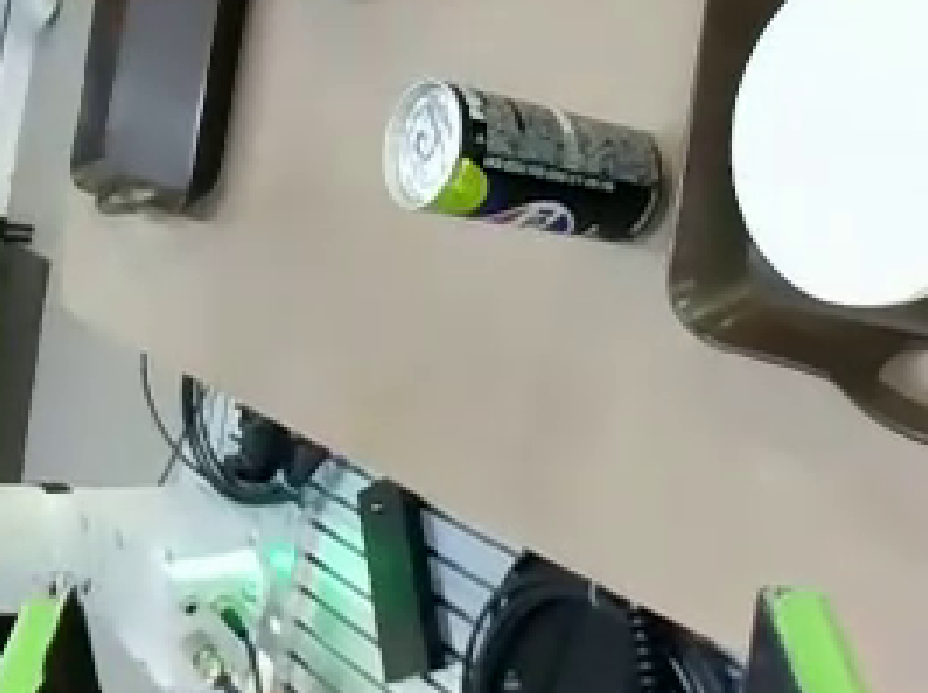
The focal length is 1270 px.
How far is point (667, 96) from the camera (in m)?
0.542
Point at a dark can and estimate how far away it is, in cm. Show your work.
Location: (488, 155)
Edge pixels: (515, 226), (535, 105)
Size in pixels = √((535 − 515)² + (226 − 105)²) = 123 px
True size ≈ 4.9 cm
Distance from the camera = focal length × true size ÷ size in pixels = 1270 × 4.9 ÷ 123 = 50.6 cm
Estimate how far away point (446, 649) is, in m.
0.884
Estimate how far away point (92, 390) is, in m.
3.826
